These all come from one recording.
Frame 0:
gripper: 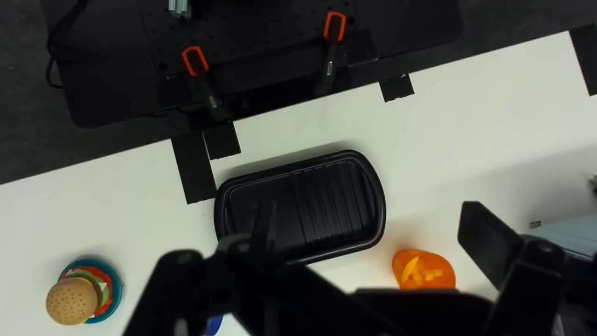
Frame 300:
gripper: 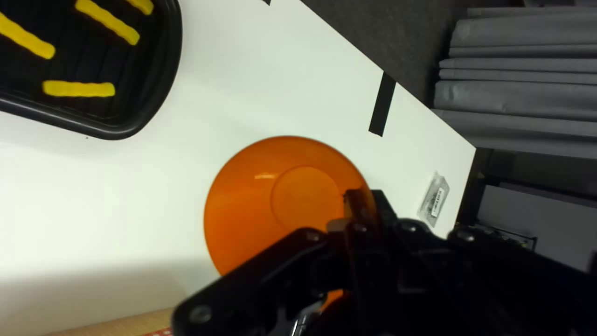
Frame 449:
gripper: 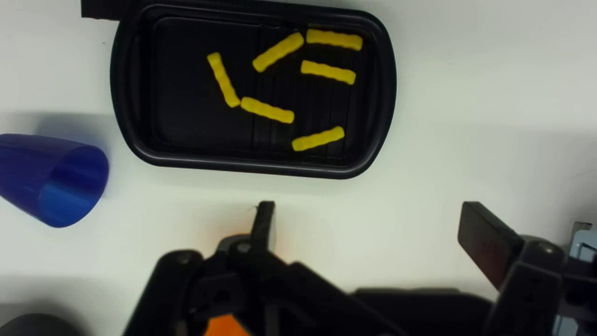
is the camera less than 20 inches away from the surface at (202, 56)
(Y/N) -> Y
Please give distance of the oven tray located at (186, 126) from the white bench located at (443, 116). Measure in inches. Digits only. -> 10.4
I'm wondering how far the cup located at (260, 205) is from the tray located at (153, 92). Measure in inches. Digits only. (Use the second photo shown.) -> 8.3
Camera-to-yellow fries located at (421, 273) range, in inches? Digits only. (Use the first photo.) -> 20.2
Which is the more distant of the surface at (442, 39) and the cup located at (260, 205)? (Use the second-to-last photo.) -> surface at (442, 39)
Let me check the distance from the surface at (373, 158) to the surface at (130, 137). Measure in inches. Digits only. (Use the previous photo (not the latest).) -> 17.3
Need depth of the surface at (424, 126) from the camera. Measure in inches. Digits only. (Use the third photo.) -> 14.1
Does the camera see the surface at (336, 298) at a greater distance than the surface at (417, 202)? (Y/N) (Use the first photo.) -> N
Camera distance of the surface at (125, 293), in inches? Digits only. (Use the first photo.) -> 21.2
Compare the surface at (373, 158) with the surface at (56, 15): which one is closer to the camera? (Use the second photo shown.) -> surface at (56, 15)
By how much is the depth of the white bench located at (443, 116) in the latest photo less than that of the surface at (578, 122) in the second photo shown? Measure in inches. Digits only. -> 57.0
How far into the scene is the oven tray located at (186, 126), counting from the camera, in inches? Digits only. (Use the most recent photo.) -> 13.6
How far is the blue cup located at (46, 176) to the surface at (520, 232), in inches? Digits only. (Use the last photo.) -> 18.4
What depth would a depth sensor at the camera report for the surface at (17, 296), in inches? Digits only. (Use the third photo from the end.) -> 21.0
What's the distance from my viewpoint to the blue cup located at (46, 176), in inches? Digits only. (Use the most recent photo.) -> 10.7
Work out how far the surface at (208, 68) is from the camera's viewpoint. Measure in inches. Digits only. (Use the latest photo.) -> 13.2
